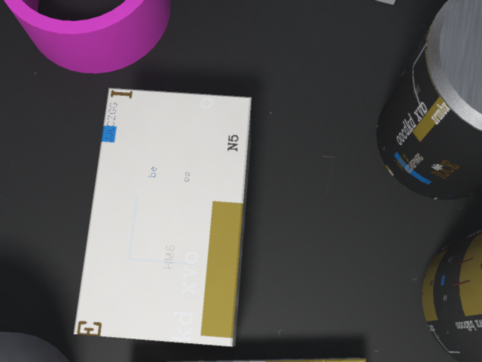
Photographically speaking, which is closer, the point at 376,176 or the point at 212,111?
the point at 212,111

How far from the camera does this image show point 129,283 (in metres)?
0.261

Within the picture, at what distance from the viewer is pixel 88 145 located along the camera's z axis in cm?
35.4

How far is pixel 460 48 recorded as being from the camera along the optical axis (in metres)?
0.247

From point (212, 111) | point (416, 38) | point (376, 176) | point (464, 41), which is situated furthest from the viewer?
point (416, 38)

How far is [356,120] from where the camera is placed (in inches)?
14.03

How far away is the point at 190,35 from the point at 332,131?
10.6cm

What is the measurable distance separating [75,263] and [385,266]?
17.2 cm

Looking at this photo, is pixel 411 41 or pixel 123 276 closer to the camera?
pixel 123 276

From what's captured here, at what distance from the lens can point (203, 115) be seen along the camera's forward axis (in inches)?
11.06

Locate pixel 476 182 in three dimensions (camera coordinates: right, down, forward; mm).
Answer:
(117, 1, 301)

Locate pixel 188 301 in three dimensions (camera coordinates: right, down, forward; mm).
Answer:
(-22, 51, 259)

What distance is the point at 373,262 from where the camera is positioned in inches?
13.16

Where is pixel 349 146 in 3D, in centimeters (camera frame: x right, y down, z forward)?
(6.3, -2.0, 35.2)

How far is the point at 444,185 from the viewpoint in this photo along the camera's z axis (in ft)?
1.022

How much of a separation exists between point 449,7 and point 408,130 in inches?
2.43

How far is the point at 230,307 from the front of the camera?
25.8 cm

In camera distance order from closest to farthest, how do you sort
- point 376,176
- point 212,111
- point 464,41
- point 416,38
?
point 464,41 → point 212,111 → point 376,176 → point 416,38

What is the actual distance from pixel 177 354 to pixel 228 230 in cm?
9.4

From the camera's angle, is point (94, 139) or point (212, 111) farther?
point (94, 139)

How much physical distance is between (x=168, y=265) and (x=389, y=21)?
0.702ft

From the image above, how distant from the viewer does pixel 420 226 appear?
339 millimetres
